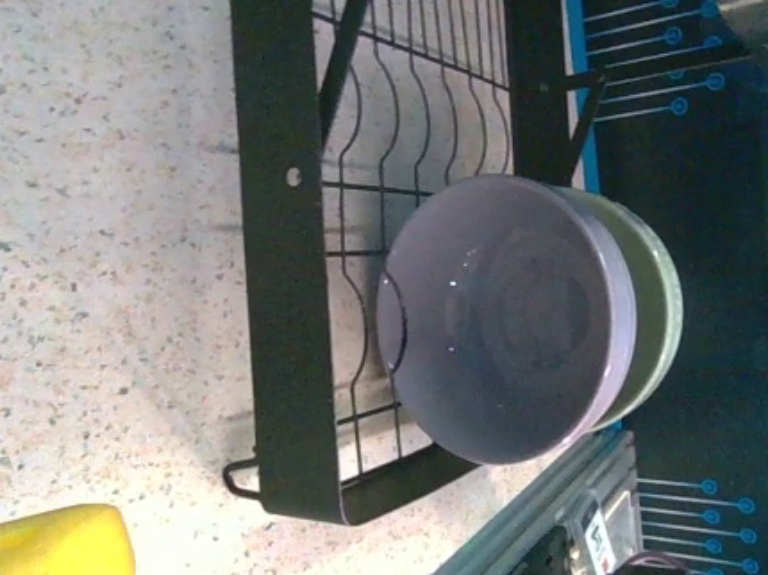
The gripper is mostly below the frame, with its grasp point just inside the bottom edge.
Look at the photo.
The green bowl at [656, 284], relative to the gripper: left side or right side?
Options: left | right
right
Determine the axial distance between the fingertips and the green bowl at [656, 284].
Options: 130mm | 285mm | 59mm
285mm
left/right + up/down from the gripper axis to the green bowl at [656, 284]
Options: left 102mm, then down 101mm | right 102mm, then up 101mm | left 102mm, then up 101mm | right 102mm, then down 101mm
right 102mm, then down 101mm
